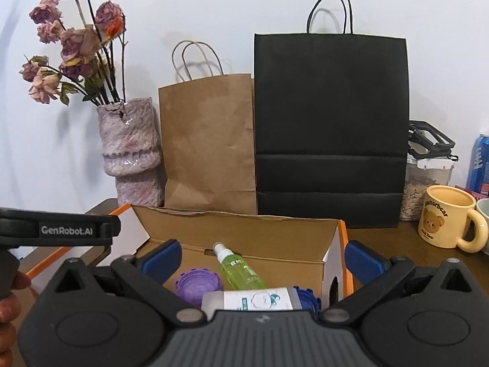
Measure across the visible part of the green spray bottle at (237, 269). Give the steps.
Real span ~ 3.2 cm
Edge pixels: (226, 279), (246, 261)
Span in pixels = sqrt((246 - 226)**2 + (279 - 261)**2) = 27 px
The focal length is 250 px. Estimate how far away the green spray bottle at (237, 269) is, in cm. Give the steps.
Distance from the camera = focal length * real span / span in pixels = 250 * 3.2 / 27 = 29.6 cm
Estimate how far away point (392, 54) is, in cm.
31.9
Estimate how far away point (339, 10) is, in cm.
39.9
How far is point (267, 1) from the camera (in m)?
0.409
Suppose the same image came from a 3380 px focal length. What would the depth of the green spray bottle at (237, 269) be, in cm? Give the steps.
Distance from the camera = focal length * real span / span in pixels = 3380 * 3.2 / 27 = 400.6 cm
